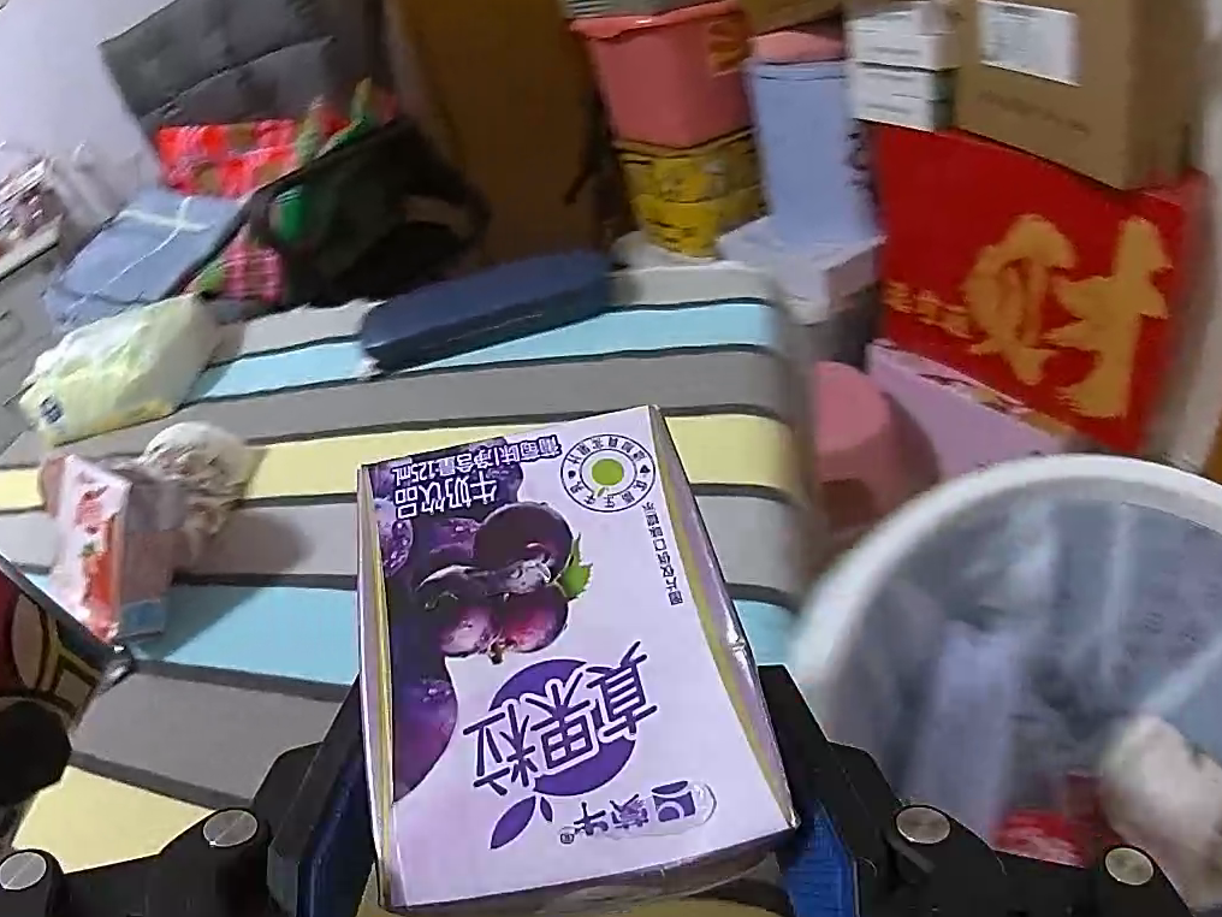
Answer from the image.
- For this image, determine the depth of the purple drink carton.
[A] 16.9 cm [B] 9.2 cm [C] 31.2 cm [D] 57.4 cm
- B
- Quick check: width of the purple drink carton?
[A] 5.0 cm [B] 1.2 cm [C] 2.4 cm
- A
